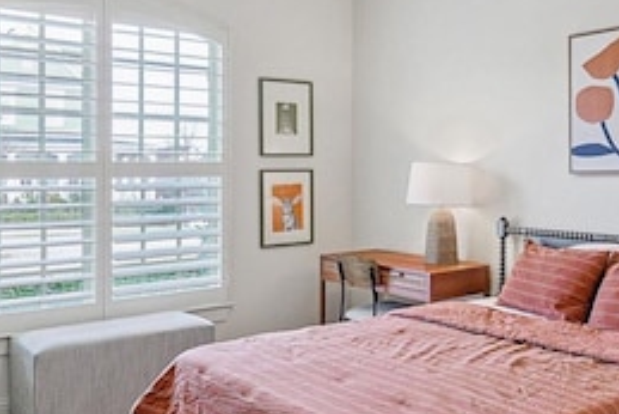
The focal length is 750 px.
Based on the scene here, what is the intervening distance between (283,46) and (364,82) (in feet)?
2.14

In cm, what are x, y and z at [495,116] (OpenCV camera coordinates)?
(111, -54, 433)

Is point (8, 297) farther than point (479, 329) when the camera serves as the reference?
Yes

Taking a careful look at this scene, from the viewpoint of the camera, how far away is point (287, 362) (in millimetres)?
2813

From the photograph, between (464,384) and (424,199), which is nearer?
(464,384)

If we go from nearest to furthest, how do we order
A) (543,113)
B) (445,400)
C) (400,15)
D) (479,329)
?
(445,400), (479,329), (543,113), (400,15)

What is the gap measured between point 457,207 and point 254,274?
142cm

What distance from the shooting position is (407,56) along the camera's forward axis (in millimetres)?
4933

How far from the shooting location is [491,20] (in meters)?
4.32

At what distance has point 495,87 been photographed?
14.2 ft

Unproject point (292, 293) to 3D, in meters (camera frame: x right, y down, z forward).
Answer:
(-0.09, 0.58, 5.20)

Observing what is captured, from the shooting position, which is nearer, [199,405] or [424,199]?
[199,405]

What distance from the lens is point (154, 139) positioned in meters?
4.51

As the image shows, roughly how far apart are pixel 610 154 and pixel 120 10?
2794 mm

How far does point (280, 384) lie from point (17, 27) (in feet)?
8.32

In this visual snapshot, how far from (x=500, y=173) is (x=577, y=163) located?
0.55 metres

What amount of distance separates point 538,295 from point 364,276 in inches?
50.4

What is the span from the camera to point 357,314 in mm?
4656

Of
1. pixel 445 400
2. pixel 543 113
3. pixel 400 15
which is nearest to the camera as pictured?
pixel 445 400

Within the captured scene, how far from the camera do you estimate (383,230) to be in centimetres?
519

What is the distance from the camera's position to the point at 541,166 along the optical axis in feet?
13.3

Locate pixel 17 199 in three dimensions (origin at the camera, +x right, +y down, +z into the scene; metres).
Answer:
(-1.49, -0.05, 4.10)

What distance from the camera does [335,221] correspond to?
5.40 m
